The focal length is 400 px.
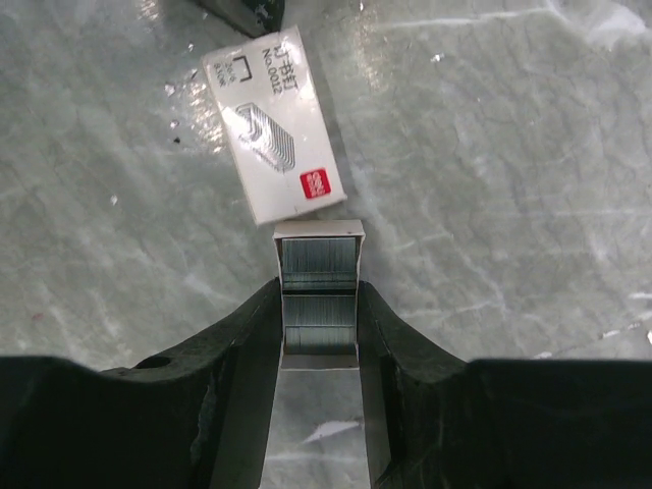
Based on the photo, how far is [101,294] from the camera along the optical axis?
0.505ft

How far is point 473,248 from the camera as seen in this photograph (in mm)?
151

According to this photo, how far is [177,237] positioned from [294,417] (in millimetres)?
90

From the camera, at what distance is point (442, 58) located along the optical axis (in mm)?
132

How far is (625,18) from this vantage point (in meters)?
0.130

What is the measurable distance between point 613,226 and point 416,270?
76mm

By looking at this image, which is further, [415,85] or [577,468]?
[415,85]

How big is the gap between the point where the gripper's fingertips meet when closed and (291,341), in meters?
0.022

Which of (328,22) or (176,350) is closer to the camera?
(176,350)

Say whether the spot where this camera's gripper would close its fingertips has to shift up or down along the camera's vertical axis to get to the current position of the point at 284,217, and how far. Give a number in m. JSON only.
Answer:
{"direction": "up", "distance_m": 0.027}

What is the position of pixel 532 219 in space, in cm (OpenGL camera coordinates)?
(7.4, 0.8, -14.8)

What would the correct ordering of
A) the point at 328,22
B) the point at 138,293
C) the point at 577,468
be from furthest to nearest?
the point at 138,293 → the point at 328,22 → the point at 577,468

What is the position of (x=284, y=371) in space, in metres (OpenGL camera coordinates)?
(-0.020, -0.053, -0.165)

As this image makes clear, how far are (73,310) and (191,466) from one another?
121 millimetres

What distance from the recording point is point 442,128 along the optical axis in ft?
0.455

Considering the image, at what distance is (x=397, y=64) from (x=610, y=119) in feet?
0.254

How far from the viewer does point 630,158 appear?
14.2cm

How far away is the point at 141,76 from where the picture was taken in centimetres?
13.3

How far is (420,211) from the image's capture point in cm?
14.7

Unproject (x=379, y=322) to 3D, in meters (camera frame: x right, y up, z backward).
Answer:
(0.012, -0.020, -0.102)

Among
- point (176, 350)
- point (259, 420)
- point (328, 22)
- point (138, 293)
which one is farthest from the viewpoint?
point (138, 293)

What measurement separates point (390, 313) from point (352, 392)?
0.237ft

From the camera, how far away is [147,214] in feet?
0.478

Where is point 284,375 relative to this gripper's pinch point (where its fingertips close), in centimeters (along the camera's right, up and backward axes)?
(-1.5, -3.6, -1.6)

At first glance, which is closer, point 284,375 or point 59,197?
point 59,197

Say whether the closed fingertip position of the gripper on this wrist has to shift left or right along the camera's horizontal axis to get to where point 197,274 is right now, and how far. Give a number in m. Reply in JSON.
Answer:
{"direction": "left", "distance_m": 0.046}

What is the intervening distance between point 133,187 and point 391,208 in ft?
0.305
